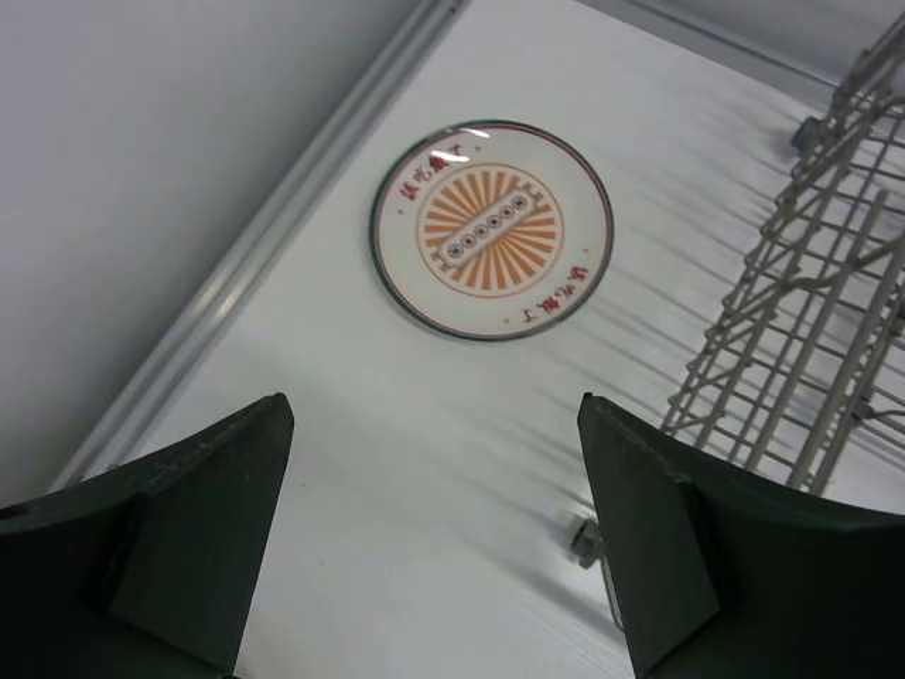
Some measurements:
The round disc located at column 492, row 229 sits 34.3 cm from the gripper's fingertips.
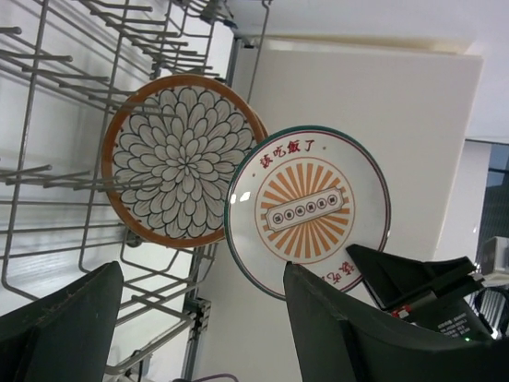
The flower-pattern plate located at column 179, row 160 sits 32.8 cm from the gripper's fingertips.
